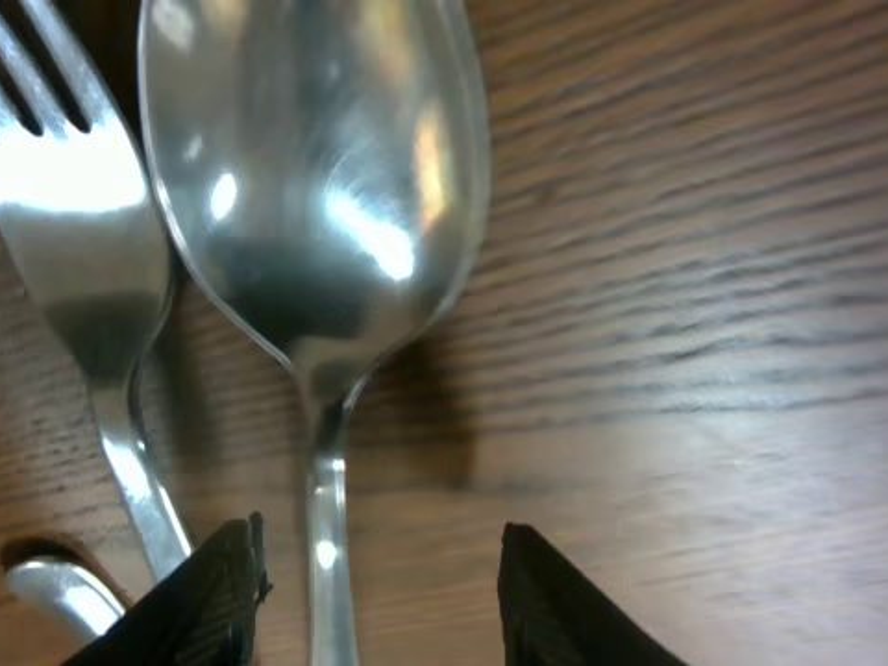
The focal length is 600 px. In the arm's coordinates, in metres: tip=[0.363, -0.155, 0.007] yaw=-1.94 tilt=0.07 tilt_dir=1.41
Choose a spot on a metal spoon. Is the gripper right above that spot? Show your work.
Metal spoon: pixel (315, 100)
Where the gripper would land: (380, 479)
Offset right in the image ≈ -0.009 m
Offset up in the image ≈ 0.066 m
Image right, in the arm's axes = (cos(yaw), sin(yaw)) = (cos(-1.94), sin(-1.94)) = (-0.361, -0.933)
Image up, in the arm's axes = (-sin(yaw), cos(yaw)) = (0.933, -0.361)
Move = offset right × image right + offset up × image up = -0.009 × (-0.361, -0.933) + 0.066 × (0.933, -0.361) = (0.065, -0.015) m
Goal = tip + move = (0.363, -0.155) + (0.065, -0.015) = (0.428, -0.170) m
Distance to move = √(0.065² + (-0.015)²) = 0.067 m
Lined up (within 0.02 m)? 0.067 ≥ 0.02, so no
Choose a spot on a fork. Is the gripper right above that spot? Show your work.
Fork: pixel (56, 172)
Where the gripper would land: (380, 479)
Offset right in the image ≈ -0.047 m
Offset up in the image ≈ 0.056 m
Image right, in the arm's axes = (cos(yaw), sin(yaw)) = (cos(-1.94), sin(-1.94)) = (-0.361, -0.933)
Image up, in the arm's axes = (-sin(yaw), cos(yaw)) = (0.933, -0.361)
Move = offset right × image right + offset up × image up = -0.047 × (-0.361, -0.933) + 0.056 × (0.933, -0.361) = (0.069, 0.024) m
Goal = tip + move = (0.363, -0.155) + (0.069, 0.024) = (0.432, -0.131) m
Distance to move = √(0.069² + 0.024²) = 0.073 m
Lined up (within 0.02 m)? 0.073 ≥ 0.02, so no
